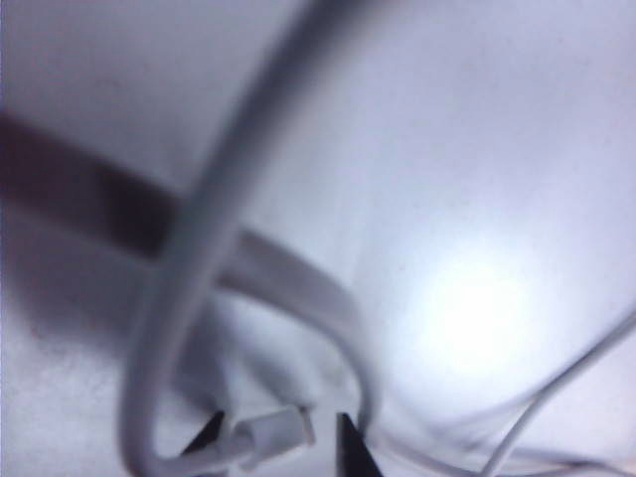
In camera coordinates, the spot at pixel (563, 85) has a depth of 85 millimetres.
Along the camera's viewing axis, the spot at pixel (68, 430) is 95 millimetres out.
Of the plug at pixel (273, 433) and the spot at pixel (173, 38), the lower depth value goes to the spot at pixel (173, 38).
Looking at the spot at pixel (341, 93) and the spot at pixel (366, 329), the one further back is the spot at pixel (366, 329).
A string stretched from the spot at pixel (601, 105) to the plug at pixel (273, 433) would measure 98 millimetres.
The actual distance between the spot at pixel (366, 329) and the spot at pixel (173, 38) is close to 70 millimetres.
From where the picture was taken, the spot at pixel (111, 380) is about 91 millimetres away.
